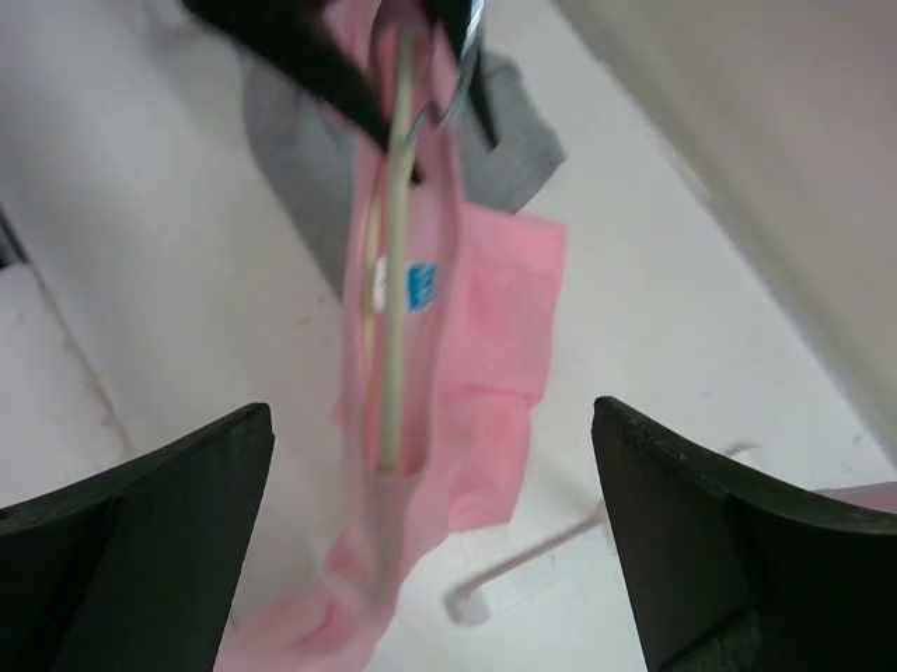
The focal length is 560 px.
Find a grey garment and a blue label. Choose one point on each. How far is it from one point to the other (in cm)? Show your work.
Grey garment: pixel (303, 150), depth ≈ 58.7 cm
Blue label: pixel (422, 273), depth ≈ 22.7 cm
Gap in the image plane ≈ 22.7 cm
Depth gap = 58.7 − 22.7 = 36.0 cm
Straight-line distance = √(gap in the image plane² + depth gap²) = √(22.7² + 36.0²) = 42.6 cm
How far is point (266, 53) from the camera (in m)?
0.167
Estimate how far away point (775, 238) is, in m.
0.694
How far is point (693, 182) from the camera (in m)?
0.719
